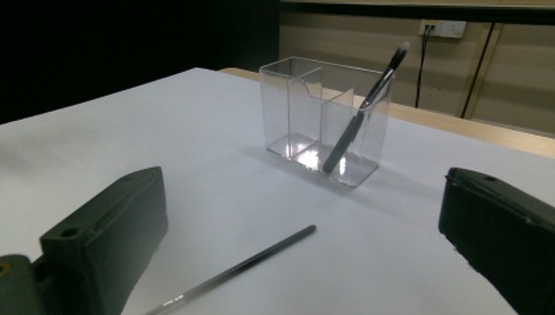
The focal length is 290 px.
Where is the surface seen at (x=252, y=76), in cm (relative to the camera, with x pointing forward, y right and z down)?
(68.4, -5.8, -19.2)

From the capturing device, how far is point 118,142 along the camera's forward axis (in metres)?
0.390

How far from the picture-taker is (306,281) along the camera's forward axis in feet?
0.674

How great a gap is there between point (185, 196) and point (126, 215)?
231 mm

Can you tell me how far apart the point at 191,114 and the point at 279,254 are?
0.306m

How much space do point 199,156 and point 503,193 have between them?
321 millimetres

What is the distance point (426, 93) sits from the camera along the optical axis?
1402 millimetres

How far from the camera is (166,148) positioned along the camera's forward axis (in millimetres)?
373

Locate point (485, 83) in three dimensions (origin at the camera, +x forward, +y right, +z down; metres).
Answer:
(1.246, 0.903, -0.323)

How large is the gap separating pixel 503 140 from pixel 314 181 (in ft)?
0.956

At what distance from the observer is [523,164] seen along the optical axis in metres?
0.310

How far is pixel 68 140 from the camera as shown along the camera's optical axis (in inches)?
15.84

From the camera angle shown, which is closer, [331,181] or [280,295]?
[280,295]

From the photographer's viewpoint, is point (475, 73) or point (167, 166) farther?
point (475, 73)

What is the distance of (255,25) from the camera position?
4.105ft

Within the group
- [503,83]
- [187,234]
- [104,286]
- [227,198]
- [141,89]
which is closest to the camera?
[104,286]

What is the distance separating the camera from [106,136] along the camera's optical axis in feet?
1.339

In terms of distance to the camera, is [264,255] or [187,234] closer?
[264,255]

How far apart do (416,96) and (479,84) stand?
262mm

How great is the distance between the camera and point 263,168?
326 mm

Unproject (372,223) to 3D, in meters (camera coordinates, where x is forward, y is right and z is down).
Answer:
(0.249, 0.082, 0.057)

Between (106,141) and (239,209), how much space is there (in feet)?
0.800

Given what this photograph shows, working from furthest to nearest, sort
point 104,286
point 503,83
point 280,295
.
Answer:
point 503,83, point 280,295, point 104,286
